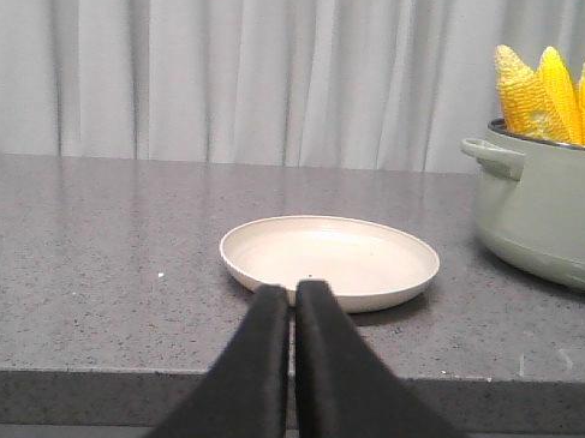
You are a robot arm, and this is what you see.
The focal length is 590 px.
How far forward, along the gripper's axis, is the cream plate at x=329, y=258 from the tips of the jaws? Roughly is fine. approx. 0.39 m
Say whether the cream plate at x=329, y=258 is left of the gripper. no
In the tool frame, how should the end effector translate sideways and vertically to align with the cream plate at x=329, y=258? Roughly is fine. right 0.04 m; down 0.21 m
